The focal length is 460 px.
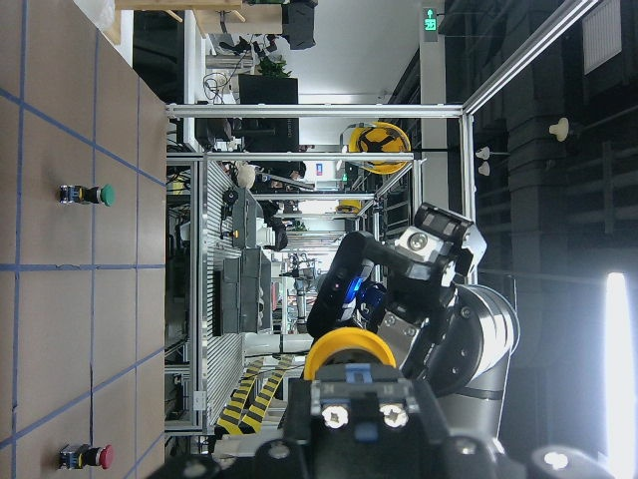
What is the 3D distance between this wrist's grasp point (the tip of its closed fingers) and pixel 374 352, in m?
0.03

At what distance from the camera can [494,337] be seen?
34.7 cm

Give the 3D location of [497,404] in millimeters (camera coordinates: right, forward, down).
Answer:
(150, 393, 139)

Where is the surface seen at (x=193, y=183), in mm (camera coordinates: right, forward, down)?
(-524, 1894, -239)

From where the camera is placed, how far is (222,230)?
2.24m

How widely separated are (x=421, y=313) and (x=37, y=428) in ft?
2.35

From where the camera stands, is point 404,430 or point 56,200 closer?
point 404,430

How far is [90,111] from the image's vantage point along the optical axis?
900mm

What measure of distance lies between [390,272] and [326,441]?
152 millimetres

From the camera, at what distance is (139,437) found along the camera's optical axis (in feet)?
3.74

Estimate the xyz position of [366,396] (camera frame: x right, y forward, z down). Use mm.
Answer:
(12, 125, 42)

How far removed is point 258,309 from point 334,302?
1.77 metres

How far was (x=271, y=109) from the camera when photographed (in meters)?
1.41

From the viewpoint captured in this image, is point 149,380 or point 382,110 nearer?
point 149,380

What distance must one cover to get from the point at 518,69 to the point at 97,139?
97.1cm

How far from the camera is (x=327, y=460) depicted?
0.11m

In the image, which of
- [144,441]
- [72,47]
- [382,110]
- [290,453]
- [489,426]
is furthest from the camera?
[382,110]

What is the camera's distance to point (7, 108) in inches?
25.43

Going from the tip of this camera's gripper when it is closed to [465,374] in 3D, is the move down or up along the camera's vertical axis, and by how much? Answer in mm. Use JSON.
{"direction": "down", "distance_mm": 34}

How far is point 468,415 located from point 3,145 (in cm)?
67.6

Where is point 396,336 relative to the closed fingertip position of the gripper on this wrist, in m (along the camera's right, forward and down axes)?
(0.028, 0.093, -0.005)

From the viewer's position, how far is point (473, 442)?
0.341 ft

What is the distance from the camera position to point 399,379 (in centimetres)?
13.4

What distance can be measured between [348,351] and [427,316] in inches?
3.30

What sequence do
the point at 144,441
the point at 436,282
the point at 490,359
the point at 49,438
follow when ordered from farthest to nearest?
the point at 144,441 → the point at 49,438 → the point at 490,359 → the point at 436,282

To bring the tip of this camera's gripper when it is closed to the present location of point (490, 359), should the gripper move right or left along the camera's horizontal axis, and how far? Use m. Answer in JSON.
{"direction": "right", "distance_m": 0.118}

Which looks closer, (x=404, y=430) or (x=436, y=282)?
(x=404, y=430)
